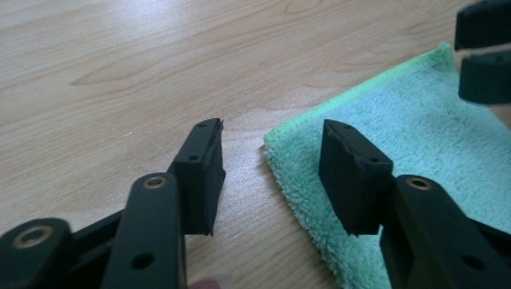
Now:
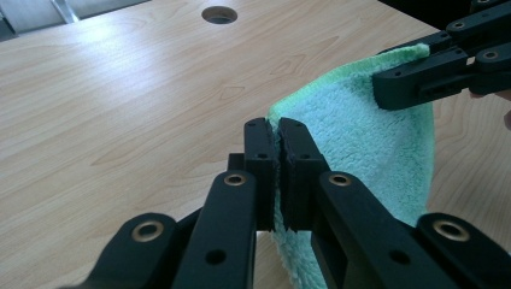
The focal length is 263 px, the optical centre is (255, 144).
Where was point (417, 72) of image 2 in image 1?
moved
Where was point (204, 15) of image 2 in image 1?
out of view
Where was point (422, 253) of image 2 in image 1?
on the gripper
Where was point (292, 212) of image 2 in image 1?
on the gripper
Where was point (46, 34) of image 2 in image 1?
out of view
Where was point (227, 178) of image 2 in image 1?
on the gripper
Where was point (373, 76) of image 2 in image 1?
moved
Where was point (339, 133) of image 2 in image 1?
moved
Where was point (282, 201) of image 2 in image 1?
on the gripper
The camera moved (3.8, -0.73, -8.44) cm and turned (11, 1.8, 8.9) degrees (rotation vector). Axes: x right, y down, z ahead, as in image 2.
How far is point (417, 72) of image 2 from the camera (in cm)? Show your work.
In image 1: it moved, so can't triangulate
Estimated depth ~ 12.2 cm
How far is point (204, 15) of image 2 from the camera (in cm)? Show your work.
In image 1: out of view, so can't triangulate
Estimated depth ~ 35.9 cm
